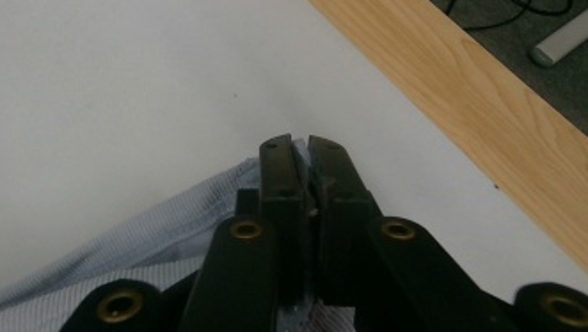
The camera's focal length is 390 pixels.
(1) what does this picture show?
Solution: a black robot gripper is pinching a bluish striped cloth over a white surface.
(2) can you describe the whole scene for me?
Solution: a black two-fingered gripper with brass-coloured rings at its joints is closed on a light blue-grey ribbed fabric. underneath is a plain white surface with a light wood-grain strip running diagonally along the right side. in the top right corner there's a dark floor with some black cable and the end of a pale bar or leg.
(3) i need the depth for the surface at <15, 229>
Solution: 6.5 inches or so.
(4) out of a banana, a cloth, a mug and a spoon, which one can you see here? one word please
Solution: cloth
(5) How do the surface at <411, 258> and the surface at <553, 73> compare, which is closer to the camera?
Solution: The surface at <411, 258> is nearer.
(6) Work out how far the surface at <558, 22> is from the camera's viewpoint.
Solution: I'd estimate 48.8 inches.
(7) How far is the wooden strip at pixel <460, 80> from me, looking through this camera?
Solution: Approximately 10.7 inches.
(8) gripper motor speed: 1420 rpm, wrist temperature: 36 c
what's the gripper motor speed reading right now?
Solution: 1420 rpm
